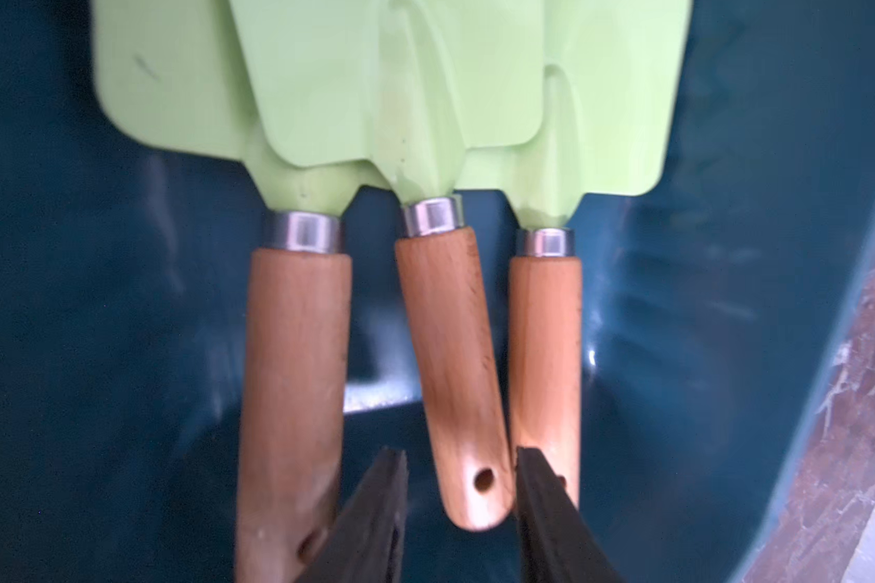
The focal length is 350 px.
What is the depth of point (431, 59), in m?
0.088
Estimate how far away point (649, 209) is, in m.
0.120
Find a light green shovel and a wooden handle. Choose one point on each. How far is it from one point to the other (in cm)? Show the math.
Light green shovel: pixel (616, 3), depth ≈ 9.8 cm
Wooden handle: pixel (439, 261), depth ≈ 8.9 cm
Gap in the image plane ≈ 8.4 cm
Depth gap = 9.8 − 8.9 = 0.9 cm
Straight-line distance = √(gap in the image plane² + depth gap²) = √(8.4² + 0.9²) = 8.4 cm
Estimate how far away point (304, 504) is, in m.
0.076
